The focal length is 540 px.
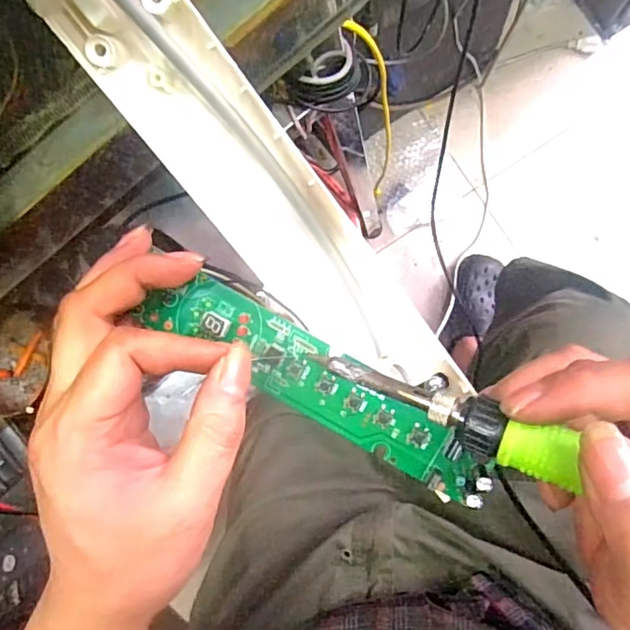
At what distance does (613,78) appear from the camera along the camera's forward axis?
3.469 ft

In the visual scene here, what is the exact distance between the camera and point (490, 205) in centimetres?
106.7

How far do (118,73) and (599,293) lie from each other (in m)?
0.449

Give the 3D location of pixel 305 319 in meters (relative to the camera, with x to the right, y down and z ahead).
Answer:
(-0.004, 0.002, 0.247)

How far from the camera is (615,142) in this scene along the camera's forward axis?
1062 millimetres

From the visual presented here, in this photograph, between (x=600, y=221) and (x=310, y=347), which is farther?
(x=600, y=221)

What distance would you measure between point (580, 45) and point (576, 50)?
12mm

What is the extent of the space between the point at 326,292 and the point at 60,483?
0.132 metres

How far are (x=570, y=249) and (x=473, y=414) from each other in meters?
0.976

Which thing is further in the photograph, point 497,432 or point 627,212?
point 627,212

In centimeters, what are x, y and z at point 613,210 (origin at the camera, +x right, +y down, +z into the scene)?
(57.7, -20.2, 104.8)

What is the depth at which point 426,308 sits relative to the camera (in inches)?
41.87

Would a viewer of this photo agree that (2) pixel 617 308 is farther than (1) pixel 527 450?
Yes

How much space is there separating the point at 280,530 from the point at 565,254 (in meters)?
0.802

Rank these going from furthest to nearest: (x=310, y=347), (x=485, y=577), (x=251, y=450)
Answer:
(x=251, y=450) → (x=485, y=577) → (x=310, y=347)

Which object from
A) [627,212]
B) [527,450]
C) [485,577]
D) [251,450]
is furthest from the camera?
[627,212]

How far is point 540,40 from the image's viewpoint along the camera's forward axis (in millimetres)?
1061

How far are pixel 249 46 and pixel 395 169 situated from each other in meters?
0.825

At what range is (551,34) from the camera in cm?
106.1

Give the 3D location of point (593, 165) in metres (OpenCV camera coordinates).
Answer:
(0.548, -0.294, 1.065)

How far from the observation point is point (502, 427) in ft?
0.624

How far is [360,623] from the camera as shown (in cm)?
36.8

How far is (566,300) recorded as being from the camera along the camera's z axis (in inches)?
19.67
